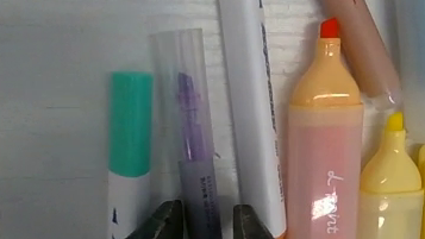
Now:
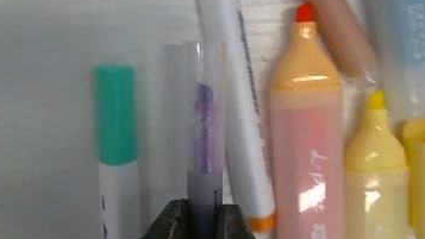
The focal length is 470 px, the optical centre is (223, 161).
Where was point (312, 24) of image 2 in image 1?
[337, 41]
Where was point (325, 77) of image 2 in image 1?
[346, 95]
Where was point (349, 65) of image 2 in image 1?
[370, 85]
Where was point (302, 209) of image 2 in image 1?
[315, 231]
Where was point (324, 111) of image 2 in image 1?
[344, 130]
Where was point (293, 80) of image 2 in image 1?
[314, 96]
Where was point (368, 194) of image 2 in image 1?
[382, 217]
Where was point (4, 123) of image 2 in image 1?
[8, 125]
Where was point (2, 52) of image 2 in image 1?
[12, 51]
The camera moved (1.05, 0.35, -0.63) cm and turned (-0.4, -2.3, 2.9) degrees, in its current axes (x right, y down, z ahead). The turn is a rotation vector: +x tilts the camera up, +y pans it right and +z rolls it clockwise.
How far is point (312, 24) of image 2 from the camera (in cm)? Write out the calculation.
Same point in image 1: (337, 41)
Lens distortion: small
Corrected for the turn = (337, 41) rotated by (0.4, 2.3, -2.9) degrees = (351, 30)
Disparity in x = 351 - 312 = 39 px
Pixels from centre = 351 - 223 = 128 px
Depth = (focal length * move right - pixels from centre * move ahead) / disparity = (470 * 1.05 - 128 * (-0.63)) / 39 = (493.5 - (-80.64)) / 39 = 574.14 / 39 = 14.7 cm
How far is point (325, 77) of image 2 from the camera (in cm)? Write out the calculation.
Same point in image 1: (346, 95)
Lens distortion: small
Corrected for the turn = (346, 95) rotated by (0.4, 2.3, -2.9) degrees = (363, 84)
Disparity in x = 363 - 325 = 38 px
Pixels from centre = 363 - 223 = 140 px
Depth = (focal length * move right - pixels from centre * move ahead) / disparity = (470 * 1.05 - 140 * (-0.63)) / 38 = (493.5 - (-88.2)) / 38 = 581.7 / 38 = 15.3 cm
